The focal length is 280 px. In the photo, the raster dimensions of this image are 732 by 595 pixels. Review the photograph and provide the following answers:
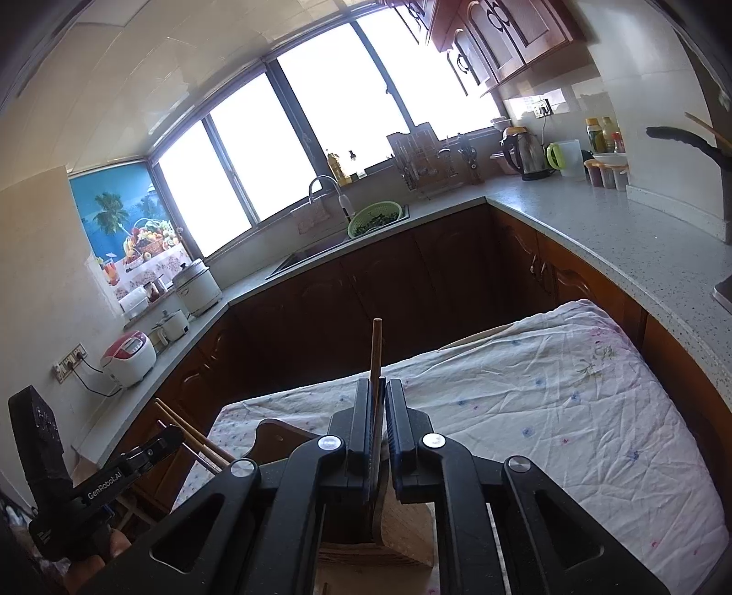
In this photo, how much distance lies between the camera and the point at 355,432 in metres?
0.083

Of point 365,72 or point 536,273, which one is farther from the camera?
point 365,72

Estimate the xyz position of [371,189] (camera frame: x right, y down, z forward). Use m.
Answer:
(-0.003, -0.747, 1.577)

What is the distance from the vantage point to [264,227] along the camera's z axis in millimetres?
1802

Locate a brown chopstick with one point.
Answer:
[375, 352]

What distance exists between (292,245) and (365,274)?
2.578 ft

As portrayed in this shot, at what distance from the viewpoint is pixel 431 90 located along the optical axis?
138.3 cm

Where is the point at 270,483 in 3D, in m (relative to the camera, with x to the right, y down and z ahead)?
(-0.028, 0.047, 0.064)

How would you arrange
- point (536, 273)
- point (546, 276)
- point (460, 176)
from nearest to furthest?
point (546, 276)
point (536, 273)
point (460, 176)

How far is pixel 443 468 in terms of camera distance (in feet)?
0.216

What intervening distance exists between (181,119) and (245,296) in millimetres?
1719

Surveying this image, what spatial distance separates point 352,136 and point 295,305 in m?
1.185

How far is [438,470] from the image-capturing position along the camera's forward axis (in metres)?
0.068

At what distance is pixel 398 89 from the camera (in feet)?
4.631

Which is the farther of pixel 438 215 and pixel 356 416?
pixel 438 215

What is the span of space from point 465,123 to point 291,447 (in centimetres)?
196.1

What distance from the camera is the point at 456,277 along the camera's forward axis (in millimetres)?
1250

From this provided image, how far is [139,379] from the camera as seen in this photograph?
0.950 meters
